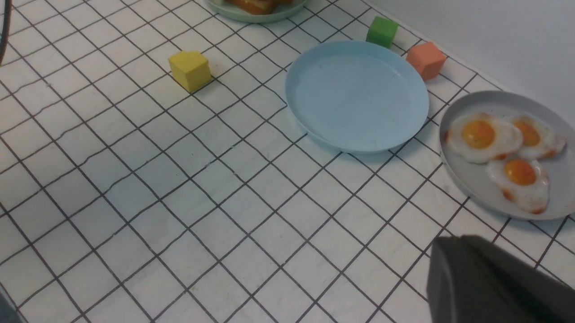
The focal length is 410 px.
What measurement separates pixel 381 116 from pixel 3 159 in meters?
0.45

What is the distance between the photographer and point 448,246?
101 mm

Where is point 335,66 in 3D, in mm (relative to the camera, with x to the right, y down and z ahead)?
(55, -143, 570)

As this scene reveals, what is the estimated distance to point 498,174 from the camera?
1.592 feet

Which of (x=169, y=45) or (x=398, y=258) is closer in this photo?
(x=398, y=258)

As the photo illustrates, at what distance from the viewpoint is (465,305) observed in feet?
0.28

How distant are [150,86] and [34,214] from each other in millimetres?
203

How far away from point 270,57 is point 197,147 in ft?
0.58

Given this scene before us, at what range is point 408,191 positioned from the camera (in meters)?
0.47

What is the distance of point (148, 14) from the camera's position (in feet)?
1.98

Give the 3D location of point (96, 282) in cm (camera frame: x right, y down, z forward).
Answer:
(-19.2, 11.0, 39.5)

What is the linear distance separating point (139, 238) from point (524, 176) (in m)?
0.44

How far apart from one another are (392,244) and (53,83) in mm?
460

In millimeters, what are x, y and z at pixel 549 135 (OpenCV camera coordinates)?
(321, -42, 518)

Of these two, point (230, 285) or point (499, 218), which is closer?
point (230, 285)

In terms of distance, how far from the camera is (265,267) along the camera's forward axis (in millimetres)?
415

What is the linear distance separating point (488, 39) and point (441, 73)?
0.239ft

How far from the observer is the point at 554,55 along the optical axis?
19.80 inches

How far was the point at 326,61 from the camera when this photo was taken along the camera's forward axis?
22.50 inches

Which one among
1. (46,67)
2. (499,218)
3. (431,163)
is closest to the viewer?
(499,218)

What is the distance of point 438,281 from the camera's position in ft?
0.31

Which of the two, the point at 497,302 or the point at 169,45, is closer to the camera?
the point at 497,302

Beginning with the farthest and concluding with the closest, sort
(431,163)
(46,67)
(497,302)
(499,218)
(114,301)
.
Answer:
(46,67)
(431,163)
(499,218)
(114,301)
(497,302)
